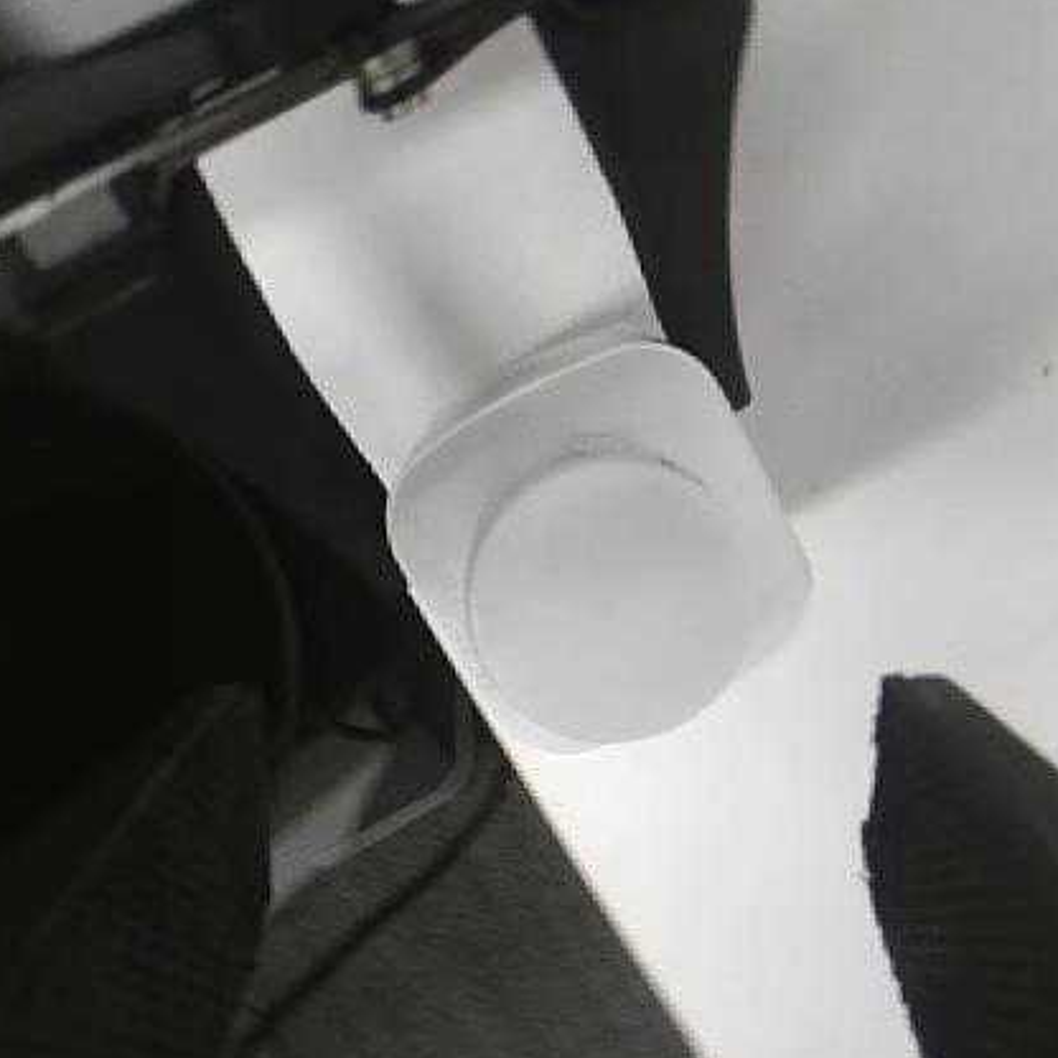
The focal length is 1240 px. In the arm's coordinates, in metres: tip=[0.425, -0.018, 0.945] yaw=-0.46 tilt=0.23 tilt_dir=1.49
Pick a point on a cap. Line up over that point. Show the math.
Cap: at (606, 583)
Going straight down, the gripper lands at: (598, 625)
Gap right in the image ≈ 0.001 m
Gap up in the image ≈ 0.006 m
Image right, in the arm's axes = (cos(yaw), sin(yaw)) = (cos(-0.46), sin(-0.46)) = (0.896, -0.444)
Image up, in the arm's axes = (-sin(yaw), cos(yaw)) = (0.444, 0.896)
Move = gap right * image right + gap up * image up = 0.001 * (0.896, -0.444) + 0.006 * (0.444, 0.896) = (0.004, 0.005) m
Target = tip + move = (0.425, -0.018) + (0.004, 0.005) = (0.429, -0.013) m
Distance to move = sqrt(0.004^2 + 0.005^2) = 0.006 m
Lined up before moving (within 0.02 m)? 0.006 < 0.02, so yes
